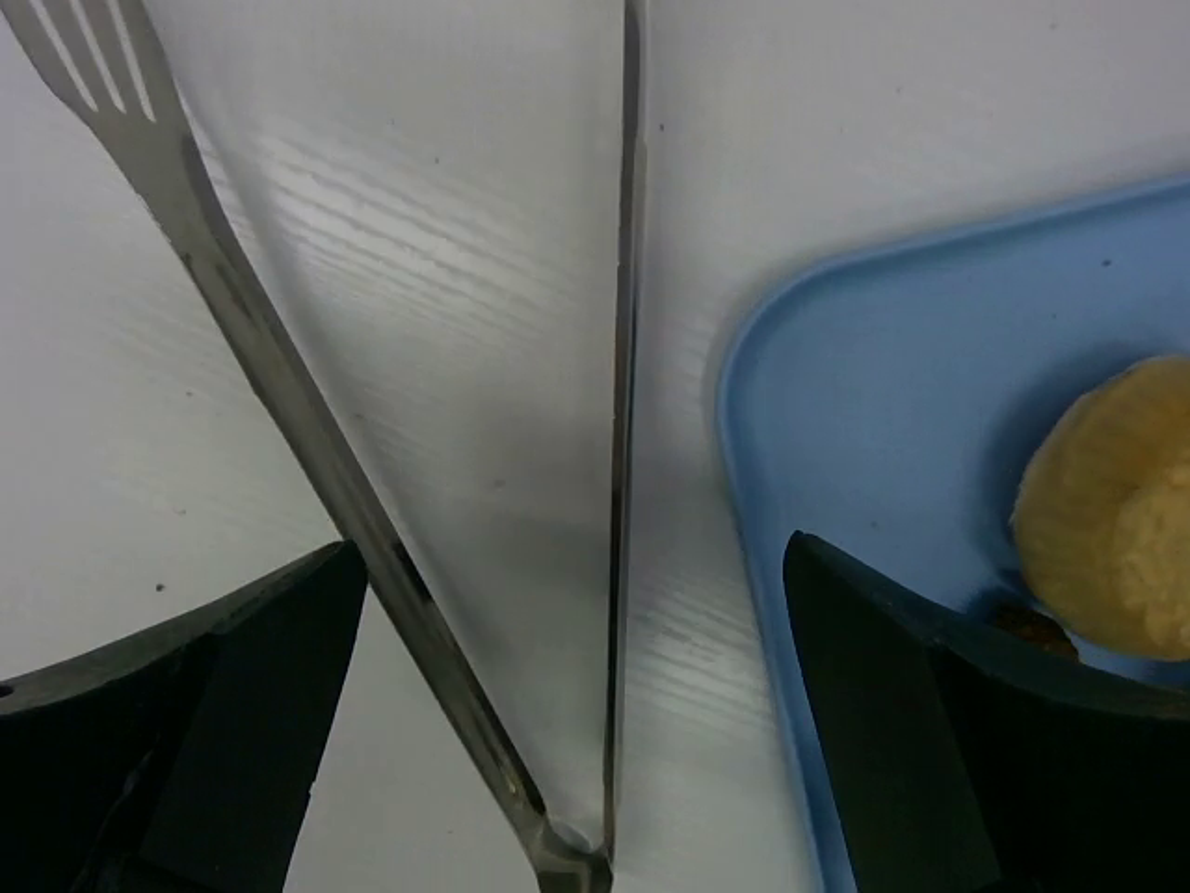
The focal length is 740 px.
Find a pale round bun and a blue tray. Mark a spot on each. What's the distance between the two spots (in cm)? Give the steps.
Pale round bun: at (1101, 519), depth ~ 15.1 cm
Blue tray: at (895, 386), depth ~ 17.9 cm
Gap across the image ~ 4.4 cm
Depth gap = 17.9 - 15.1 = 2.8 cm
Straight-line distance = sqrt(gap across the image**2 + depth gap**2) = sqrt(4.4**2 + 2.8**2) = 5.2 cm
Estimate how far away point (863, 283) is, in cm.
17.4
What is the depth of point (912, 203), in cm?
17.2
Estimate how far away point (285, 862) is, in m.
0.11
